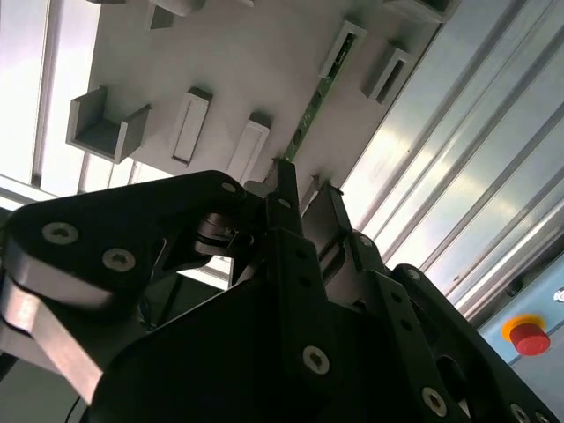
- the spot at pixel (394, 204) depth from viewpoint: 30.3 centimeters.
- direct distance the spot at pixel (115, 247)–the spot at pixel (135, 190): 2.3 centimeters.
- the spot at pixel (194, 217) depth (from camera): 9.9 centimeters.
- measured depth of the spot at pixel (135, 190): 9.2 centimeters.
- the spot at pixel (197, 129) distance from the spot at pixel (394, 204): 17.5 centimeters.
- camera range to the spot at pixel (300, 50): 23.6 centimeters.
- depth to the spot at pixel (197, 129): 25.9 centimeters.
